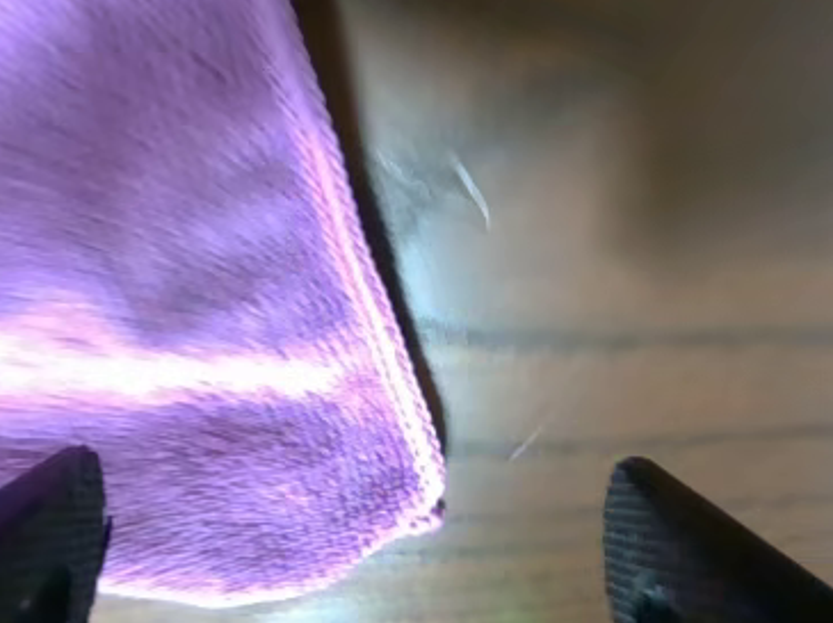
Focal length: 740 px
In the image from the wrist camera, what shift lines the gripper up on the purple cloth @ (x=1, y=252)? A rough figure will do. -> Left 6 cm, up 2 cm.
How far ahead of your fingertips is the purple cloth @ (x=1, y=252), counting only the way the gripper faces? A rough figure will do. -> 3 cm.
